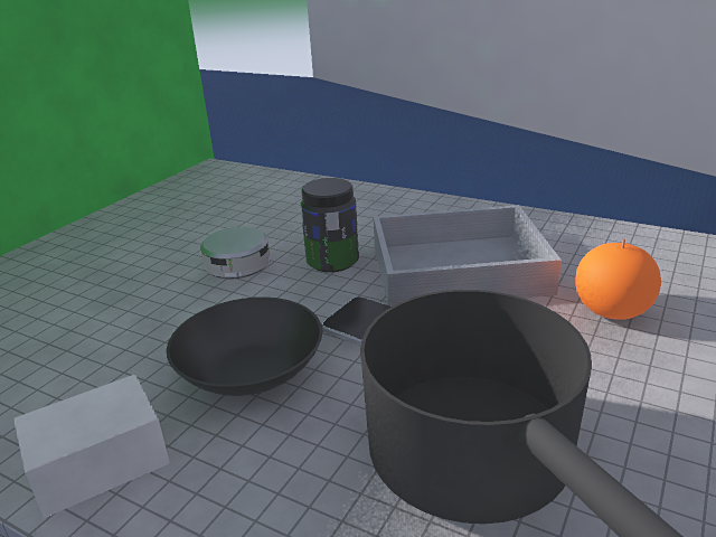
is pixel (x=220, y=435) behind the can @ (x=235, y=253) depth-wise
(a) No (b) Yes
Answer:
a
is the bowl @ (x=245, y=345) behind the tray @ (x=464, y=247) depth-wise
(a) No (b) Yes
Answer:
a
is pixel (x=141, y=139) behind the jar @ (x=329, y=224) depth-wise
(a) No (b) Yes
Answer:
b
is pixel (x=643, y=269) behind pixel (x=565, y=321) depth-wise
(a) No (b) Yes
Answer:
b
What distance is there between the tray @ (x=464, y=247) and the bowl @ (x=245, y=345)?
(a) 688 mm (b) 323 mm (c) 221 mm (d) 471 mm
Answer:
b
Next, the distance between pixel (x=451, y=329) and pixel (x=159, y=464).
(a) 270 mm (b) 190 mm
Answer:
a
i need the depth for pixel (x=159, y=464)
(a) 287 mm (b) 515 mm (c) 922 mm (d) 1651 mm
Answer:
b
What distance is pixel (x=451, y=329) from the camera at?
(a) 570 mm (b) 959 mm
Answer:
a
